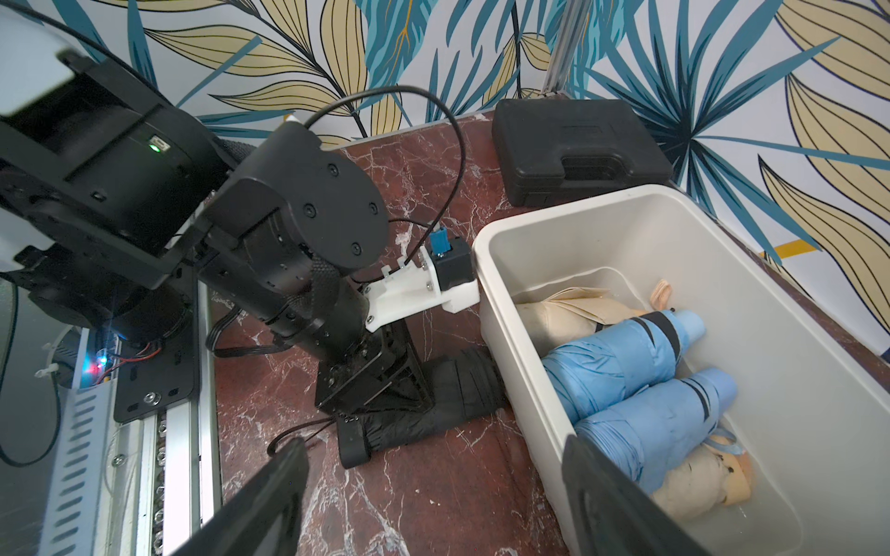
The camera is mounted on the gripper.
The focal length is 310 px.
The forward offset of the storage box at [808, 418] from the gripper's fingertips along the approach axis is 10.2 centimetres.
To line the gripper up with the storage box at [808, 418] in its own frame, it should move 27.4 centimetres to the right and 10.5 centimetres down.
